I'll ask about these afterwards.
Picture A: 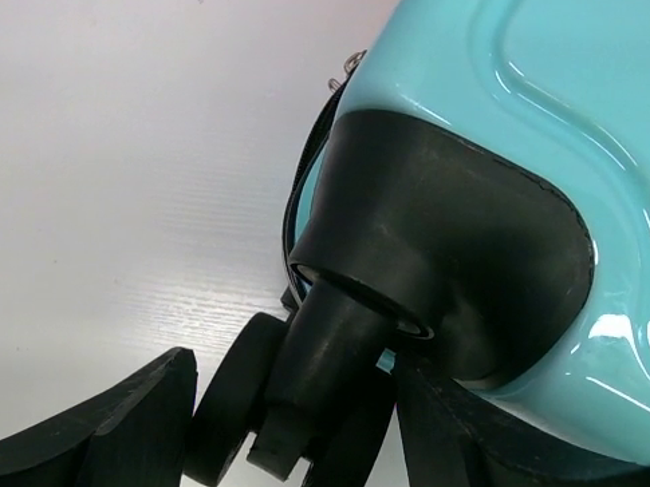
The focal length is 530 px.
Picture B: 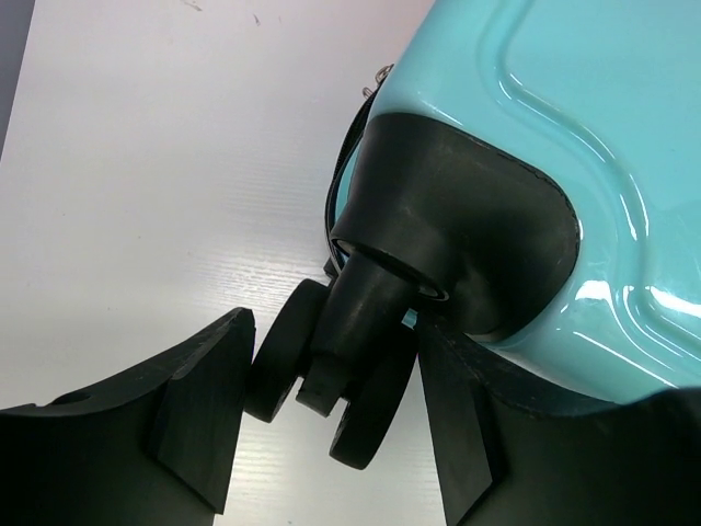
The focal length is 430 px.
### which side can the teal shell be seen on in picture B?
right

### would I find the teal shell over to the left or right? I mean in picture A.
right

